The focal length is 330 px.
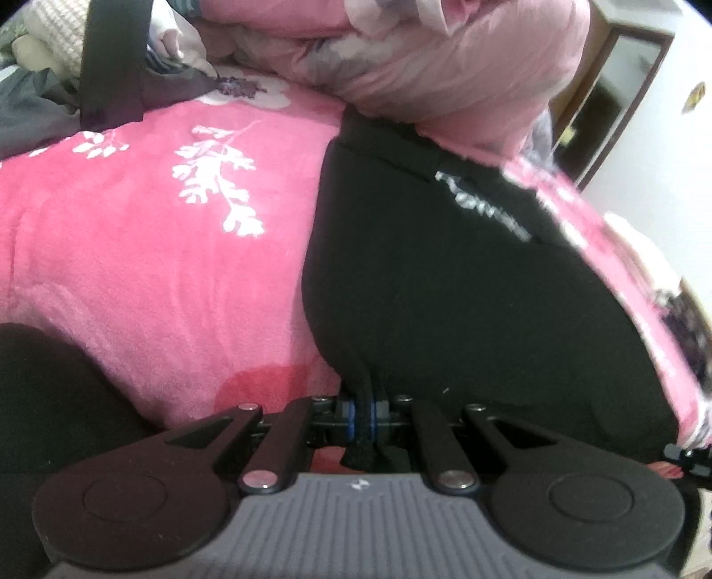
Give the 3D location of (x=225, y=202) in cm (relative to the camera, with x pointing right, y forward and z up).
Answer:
(-9.1, 21.2, 7.1)

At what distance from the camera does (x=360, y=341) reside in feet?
0.599

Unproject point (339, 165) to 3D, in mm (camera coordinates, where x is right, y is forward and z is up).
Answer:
(-17, 309, 138)

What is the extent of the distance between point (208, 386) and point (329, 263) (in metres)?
0.105

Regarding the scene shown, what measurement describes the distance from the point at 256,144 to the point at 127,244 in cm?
18.1

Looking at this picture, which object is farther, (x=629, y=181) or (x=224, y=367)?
(x=629, y=181)

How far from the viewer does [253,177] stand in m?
0.248

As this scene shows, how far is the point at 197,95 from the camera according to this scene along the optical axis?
1.095 feet

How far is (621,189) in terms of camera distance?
1.498 m

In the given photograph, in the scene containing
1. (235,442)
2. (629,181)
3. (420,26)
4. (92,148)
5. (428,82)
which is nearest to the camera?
(235,442)

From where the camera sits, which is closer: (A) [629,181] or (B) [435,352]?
(B) [435,352]

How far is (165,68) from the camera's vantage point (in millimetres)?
266

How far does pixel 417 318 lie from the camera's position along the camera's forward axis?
0.691 feet

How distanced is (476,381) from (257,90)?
1.693 feet

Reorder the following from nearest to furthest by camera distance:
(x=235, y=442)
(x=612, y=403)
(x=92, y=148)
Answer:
(x=235, y=442)
(x=92, y=148)
(x=612, y=403)

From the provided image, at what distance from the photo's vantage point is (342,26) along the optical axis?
1.235ft

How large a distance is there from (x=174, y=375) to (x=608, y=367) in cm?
37.9

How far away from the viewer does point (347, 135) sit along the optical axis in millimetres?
386

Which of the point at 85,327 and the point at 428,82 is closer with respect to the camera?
the point at 85,327

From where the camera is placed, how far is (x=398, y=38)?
1.264 feet

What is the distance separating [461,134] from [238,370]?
0.631 m

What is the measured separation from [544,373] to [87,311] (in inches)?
12.43

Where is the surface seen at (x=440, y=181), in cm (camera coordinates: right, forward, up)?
(10.4, 39.0, 15.4)
